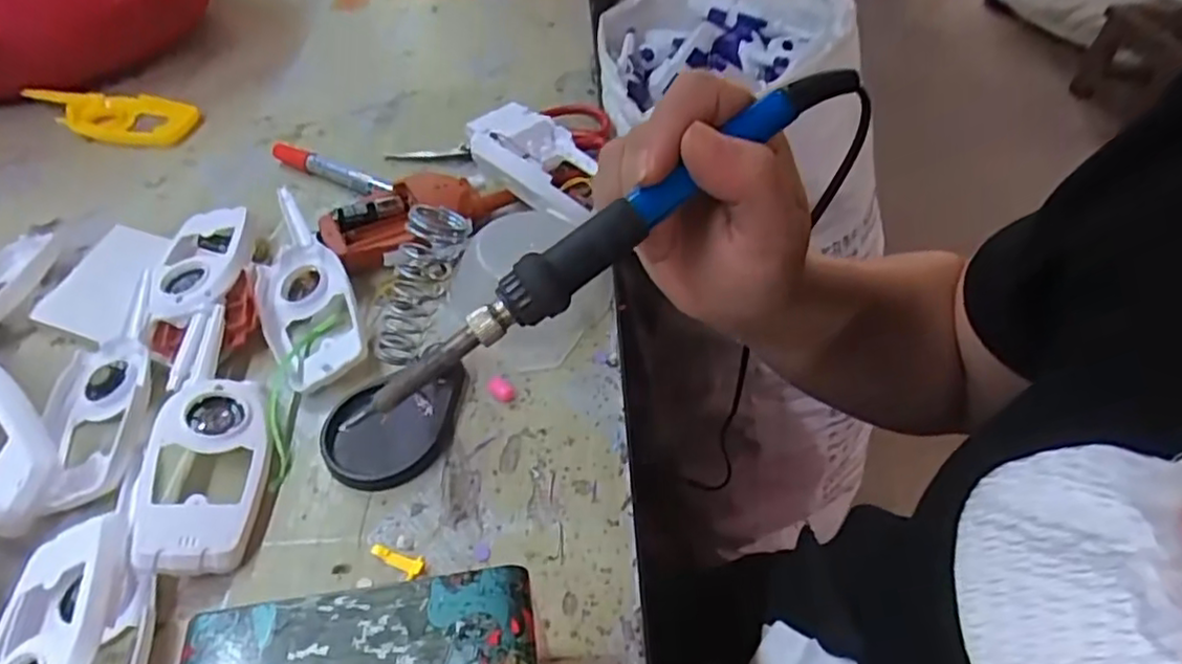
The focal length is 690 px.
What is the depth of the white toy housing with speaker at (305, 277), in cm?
45.6
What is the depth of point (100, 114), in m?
0.61
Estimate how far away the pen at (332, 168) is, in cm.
55.8
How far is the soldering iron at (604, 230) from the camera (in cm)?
23.7
